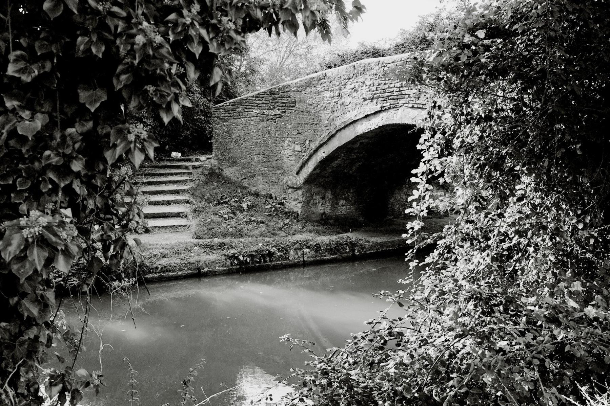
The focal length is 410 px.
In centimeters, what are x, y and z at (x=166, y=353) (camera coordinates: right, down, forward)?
(-135, 147, 402)

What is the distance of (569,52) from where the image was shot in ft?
6.84

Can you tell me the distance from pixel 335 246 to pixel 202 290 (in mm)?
2574

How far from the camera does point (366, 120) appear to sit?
273 inches

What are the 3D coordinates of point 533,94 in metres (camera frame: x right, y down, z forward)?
(1.20, -0.57, 2.17)

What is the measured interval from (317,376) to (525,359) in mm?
1005

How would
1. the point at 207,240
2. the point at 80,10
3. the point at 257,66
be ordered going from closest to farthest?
the point at 80,10, the point at 207,240, the point at 257,66

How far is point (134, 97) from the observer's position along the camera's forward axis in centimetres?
117

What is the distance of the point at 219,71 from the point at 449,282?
1.55 metres

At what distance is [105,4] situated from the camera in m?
1.12

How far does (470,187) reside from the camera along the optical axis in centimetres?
238

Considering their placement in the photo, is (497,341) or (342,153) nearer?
(497,341)

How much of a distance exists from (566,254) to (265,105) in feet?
24.2

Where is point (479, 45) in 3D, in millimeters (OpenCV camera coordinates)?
(914, -831, 2168)

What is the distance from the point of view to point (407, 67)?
99.3 inches

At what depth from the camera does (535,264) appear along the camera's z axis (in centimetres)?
208

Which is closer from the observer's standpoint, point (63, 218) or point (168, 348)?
point (63, 218)

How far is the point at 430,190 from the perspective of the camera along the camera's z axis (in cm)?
248

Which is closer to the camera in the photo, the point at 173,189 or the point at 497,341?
the point at 497,341

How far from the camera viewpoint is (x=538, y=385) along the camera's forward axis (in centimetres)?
158

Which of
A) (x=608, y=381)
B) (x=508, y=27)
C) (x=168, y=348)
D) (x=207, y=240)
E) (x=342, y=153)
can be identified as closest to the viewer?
(x=608, y=381)

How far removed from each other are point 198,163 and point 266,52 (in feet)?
30.0

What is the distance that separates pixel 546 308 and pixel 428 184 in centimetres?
94
